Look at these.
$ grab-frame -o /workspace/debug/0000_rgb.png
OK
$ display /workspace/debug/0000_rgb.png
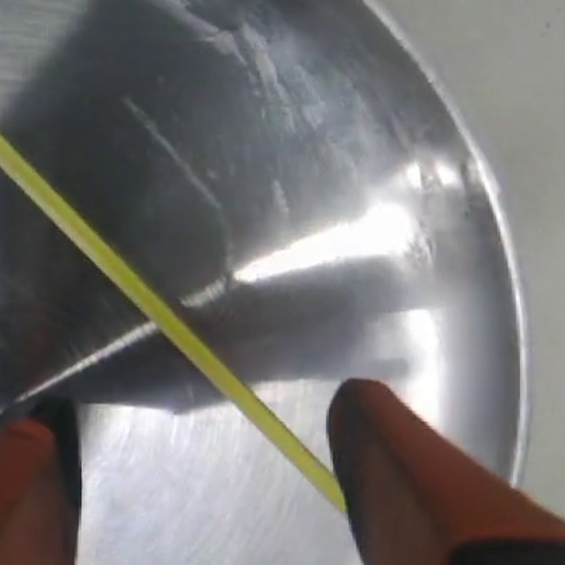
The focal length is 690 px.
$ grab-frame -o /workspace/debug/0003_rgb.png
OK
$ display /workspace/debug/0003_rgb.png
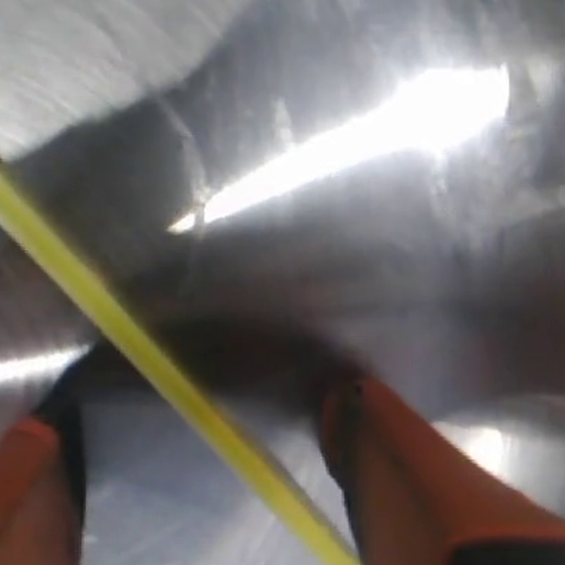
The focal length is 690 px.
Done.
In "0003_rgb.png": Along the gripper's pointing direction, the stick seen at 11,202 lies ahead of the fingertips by 5 millimeters.
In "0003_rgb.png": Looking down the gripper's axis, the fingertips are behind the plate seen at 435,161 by 10 millimeters.
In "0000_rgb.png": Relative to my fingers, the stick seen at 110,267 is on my left.
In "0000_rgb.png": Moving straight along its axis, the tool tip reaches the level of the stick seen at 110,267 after 62 millimeters.
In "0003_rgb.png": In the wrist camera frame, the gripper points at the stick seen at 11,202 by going up.
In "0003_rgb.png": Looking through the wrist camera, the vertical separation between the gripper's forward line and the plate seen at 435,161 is 49 millimeters up.
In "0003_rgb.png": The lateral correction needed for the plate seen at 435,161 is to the right.
